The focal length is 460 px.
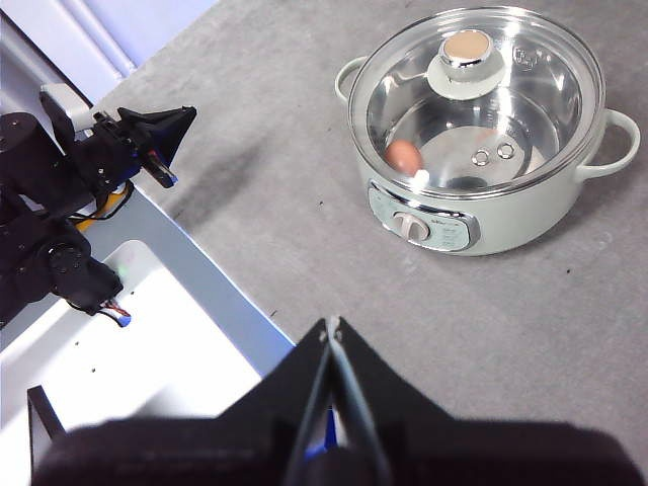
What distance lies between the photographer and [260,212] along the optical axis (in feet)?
2.035

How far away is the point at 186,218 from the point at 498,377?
44.9 cm

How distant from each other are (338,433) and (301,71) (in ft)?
2.134

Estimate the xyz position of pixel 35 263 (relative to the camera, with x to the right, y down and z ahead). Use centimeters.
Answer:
(-29.9, 2.3, 46.4)

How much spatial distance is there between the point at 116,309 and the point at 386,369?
577mm

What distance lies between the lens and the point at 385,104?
0.528m

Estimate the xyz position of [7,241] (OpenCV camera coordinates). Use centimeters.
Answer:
(-30.8, 0.0, 43.4)

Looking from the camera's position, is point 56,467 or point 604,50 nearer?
point 56,467

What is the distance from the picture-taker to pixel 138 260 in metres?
0.628

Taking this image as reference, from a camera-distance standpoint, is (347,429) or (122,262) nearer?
(347,429)

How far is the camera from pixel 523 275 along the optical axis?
0.493 metres

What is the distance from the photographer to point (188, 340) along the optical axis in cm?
55.2

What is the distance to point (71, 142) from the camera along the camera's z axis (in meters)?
0.452

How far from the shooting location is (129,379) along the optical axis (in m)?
0.545

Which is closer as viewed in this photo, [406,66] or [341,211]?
[406,66]

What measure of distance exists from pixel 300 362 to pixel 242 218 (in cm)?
53.9

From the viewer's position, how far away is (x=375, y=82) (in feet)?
1.675

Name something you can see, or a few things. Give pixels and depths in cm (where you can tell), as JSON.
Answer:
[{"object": "pot", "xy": [527, 228], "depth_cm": 45.2}, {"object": "closed lid", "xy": [476, 101]}, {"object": "egg", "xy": [404, 154], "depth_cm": 52.8}]
